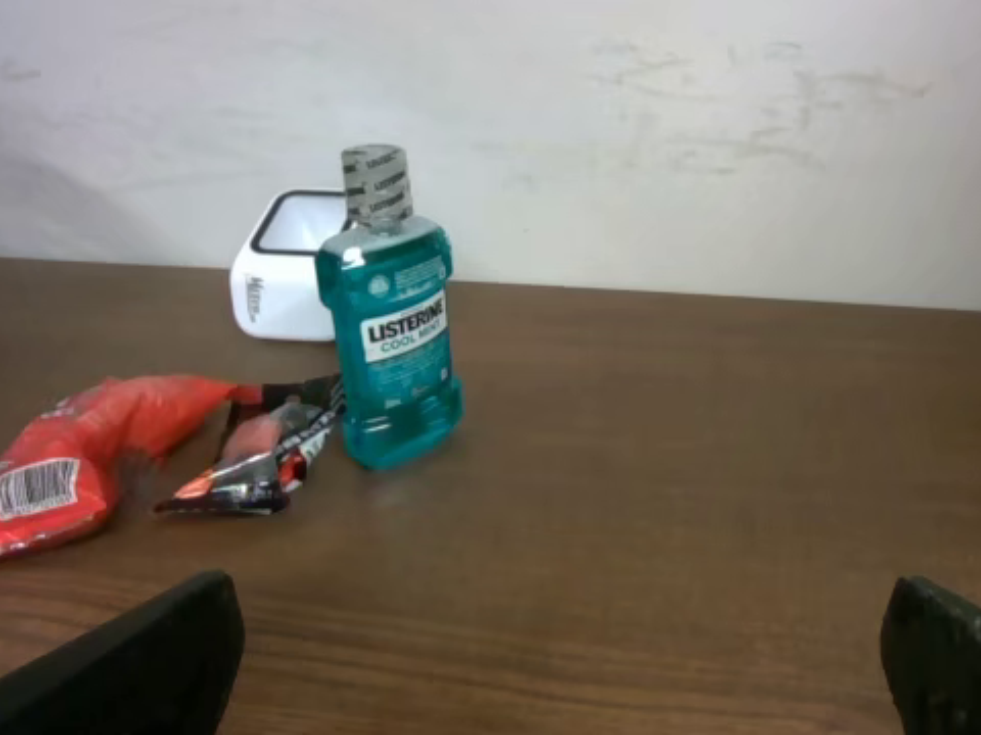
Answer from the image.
- Lateral shift needed to align the end effector with the red snack packet at (39, 501)? Answer in millimetres. No need to be exact.
- 231 mm left
- Along the gripper's pointing direction, would the red snack packet at (39, 501) lie beyond a 73 mm advance? Reply YES or NO.
- YES
